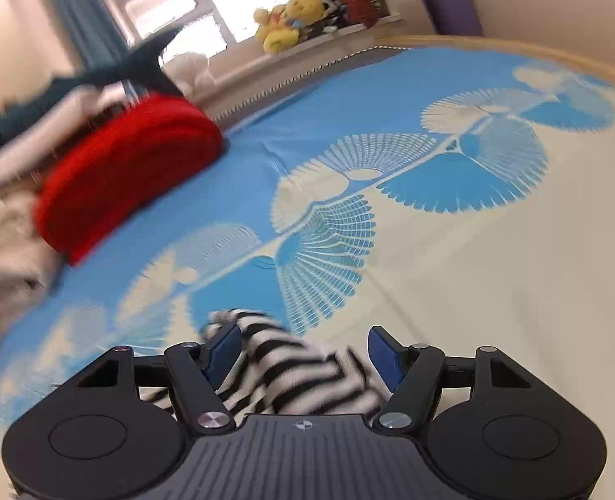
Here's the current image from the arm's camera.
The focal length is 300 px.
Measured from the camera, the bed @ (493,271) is 240 millimetres away.
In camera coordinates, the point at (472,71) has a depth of 583 millimetres.
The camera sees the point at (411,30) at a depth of 1092 millimetres.
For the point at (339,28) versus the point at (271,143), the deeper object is the point at (339,28).
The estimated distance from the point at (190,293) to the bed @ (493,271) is 369 millimetres.
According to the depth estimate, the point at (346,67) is 992 millimetres from the camera.
